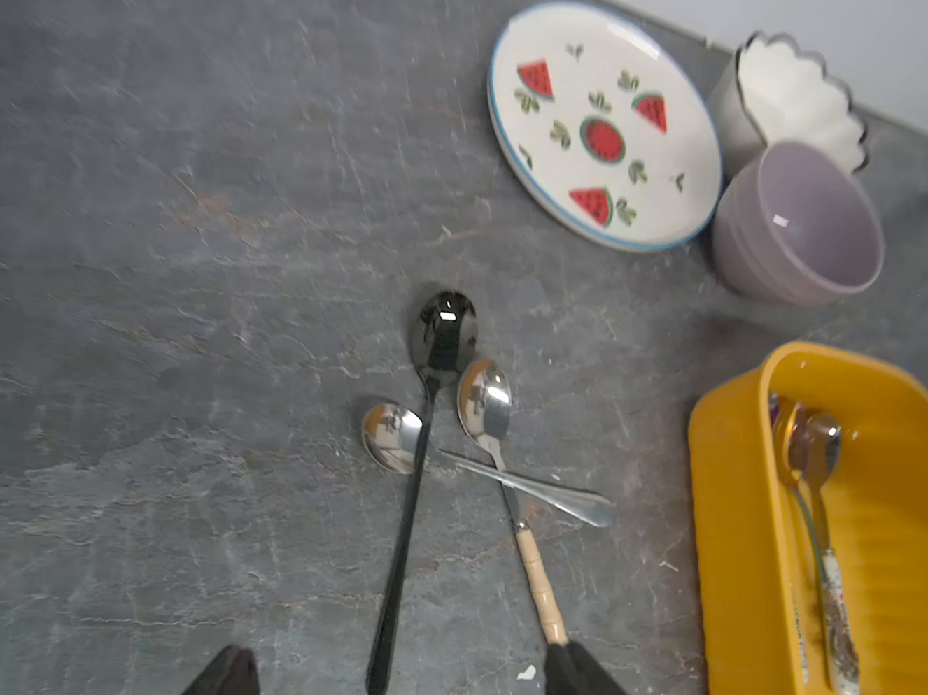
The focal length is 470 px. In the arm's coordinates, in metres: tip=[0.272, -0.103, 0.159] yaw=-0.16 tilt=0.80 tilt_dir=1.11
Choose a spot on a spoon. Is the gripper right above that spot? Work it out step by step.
Spoon: pixel (443, 335)
Where the gripper would land: (308, 593)
Error right in the picture ≈ 0.068 m
Error up in the picture ≈ 0.131 m
Picture right, in the arm's axes = (cos(yaw), sin(yaw)) = (cos(-0.16), sin(-0.16)) = (0.987, -0.159)
Picture up, in the arm's axes = (-sin(yaw), cos(yaw)) = (0.159, 0.987)
Move = error right × picture right + error up × picture up = 0.068 × (0.987, -0.159) + 0.131 × (0.159, 0.987) = (0.088, 0.118) m
Goal = tip + move = (0.272, -0.103) + (0.088, 0.118) = (0.360, 0.015) m
Distance to move = √(0.088² + 0.118²) = 0.147 m
Lined up (within 0.02 m)? 0.147 ≥ 0.02, so no
